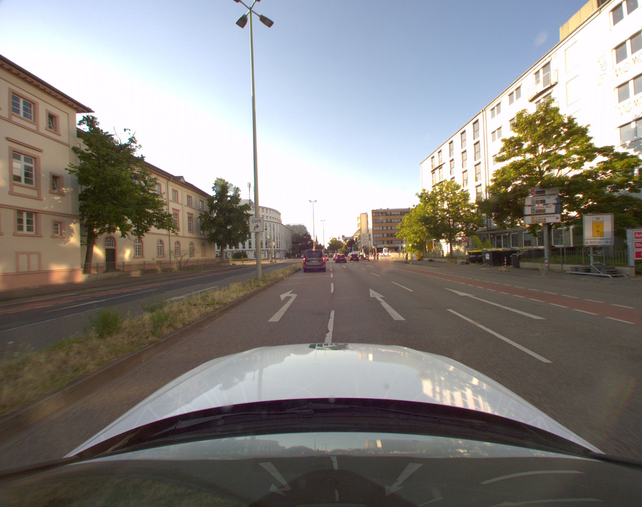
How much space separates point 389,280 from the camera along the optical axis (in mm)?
13000

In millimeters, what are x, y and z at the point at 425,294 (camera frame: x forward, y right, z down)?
(8542, 3564, 1500)

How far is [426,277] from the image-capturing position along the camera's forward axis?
1424cm

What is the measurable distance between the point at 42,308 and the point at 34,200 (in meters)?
11.3

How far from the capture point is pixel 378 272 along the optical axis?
60.1 ft

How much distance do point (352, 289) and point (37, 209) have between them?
796 inches

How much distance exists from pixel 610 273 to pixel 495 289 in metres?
7.19

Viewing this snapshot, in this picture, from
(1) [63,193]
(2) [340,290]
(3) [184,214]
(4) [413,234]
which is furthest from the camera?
(4) [413,234]

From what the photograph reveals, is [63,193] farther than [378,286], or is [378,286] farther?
[63,193]

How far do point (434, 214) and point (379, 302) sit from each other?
24669mm

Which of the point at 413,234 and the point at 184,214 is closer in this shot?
the point at 184,214

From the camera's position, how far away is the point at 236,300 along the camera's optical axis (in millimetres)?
7454

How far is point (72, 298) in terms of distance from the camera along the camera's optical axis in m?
11.2

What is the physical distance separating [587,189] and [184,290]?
22.1m

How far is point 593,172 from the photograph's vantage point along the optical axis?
1362 cm

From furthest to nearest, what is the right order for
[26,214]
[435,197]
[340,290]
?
[435,197] > [26,214] > [340,290]

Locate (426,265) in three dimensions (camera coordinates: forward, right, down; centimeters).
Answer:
(2765, 1164, 148)

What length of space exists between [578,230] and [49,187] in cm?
3285

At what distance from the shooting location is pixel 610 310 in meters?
5.92

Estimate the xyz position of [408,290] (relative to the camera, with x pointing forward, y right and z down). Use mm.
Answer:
(9689, 3340, 1511)

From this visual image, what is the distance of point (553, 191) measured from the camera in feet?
47.5

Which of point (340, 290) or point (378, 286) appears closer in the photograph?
point (340, 290)

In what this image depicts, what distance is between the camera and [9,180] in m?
13.7
